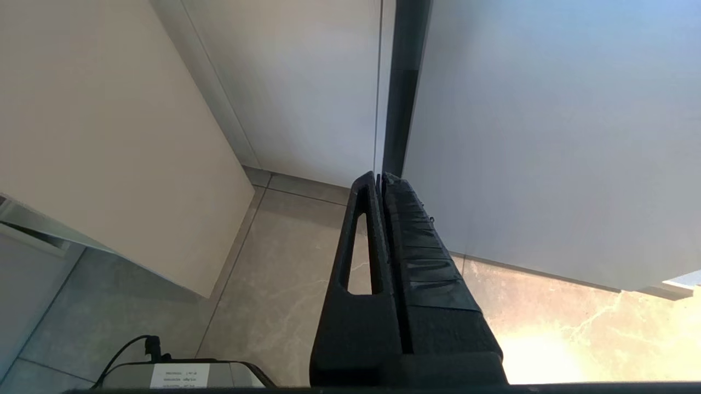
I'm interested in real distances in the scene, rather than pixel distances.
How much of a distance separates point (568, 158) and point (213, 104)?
0.646 meters

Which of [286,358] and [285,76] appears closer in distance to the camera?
[285,76]

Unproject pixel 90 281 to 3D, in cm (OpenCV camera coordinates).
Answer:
(-66.4, 20.9, 87.7)

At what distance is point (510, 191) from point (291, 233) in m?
0.556

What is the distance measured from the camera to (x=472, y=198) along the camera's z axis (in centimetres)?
63.3

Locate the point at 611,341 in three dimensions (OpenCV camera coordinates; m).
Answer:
(0.620, 0.347, 0.850)

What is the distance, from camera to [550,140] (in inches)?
17.91

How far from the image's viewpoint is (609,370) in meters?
0.825

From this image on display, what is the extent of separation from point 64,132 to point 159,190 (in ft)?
0.602

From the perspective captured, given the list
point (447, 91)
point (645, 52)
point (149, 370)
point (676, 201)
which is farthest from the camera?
point (149, 370)

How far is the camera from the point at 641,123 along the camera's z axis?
39.5 centimetres

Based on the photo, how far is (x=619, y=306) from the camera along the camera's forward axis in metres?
0.881

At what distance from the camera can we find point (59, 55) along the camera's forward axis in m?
0.368

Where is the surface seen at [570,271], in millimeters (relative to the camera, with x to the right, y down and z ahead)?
(498, 169, 812)

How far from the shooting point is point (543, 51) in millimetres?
349

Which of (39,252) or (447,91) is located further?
(39,252)

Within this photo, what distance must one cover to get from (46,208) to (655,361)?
120.9 cm

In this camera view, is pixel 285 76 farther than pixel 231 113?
No

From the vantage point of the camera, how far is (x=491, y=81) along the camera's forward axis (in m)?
0.399

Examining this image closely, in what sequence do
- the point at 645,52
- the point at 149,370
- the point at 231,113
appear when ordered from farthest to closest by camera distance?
1. the point at 231,113
2. the point at 149,370
3. the point at 645,52

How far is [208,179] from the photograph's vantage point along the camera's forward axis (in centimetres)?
69.5

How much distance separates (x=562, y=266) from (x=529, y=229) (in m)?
0.200

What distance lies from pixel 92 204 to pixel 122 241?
0.280 ft
